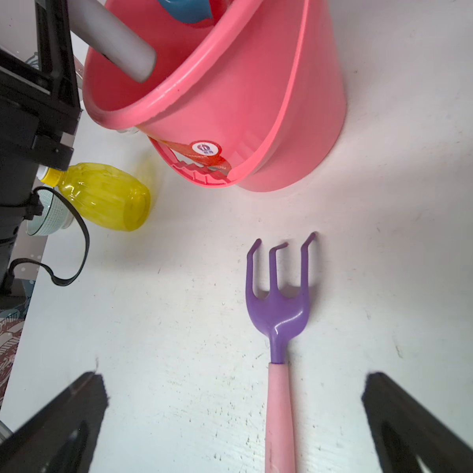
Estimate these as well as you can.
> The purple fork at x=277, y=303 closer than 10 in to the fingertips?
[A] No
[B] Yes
[B]
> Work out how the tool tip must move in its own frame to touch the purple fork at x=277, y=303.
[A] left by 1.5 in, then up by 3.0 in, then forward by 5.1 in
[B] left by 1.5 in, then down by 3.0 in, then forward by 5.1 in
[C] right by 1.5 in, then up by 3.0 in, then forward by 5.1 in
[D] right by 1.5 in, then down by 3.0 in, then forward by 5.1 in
[D]
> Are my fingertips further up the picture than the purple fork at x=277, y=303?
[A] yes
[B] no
[B]
